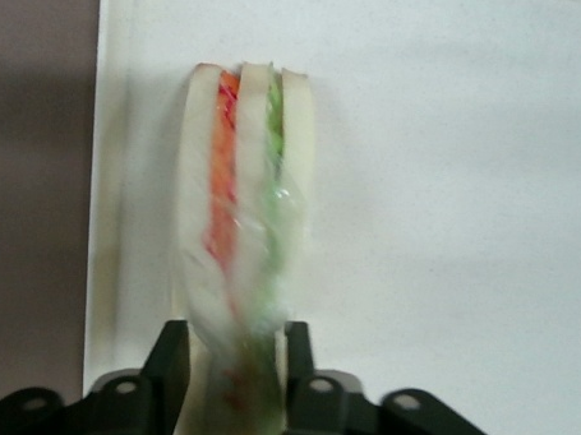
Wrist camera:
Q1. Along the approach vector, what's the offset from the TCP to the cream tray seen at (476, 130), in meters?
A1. 0.084 meters

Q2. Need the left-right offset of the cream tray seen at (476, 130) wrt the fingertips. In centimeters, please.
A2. right 10.9 centimeters

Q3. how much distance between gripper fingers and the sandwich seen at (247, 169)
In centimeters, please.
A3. 5.9 centimeters

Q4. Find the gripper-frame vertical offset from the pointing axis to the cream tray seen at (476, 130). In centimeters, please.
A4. up 6.7 centimeters

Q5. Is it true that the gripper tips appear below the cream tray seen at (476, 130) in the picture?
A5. yes

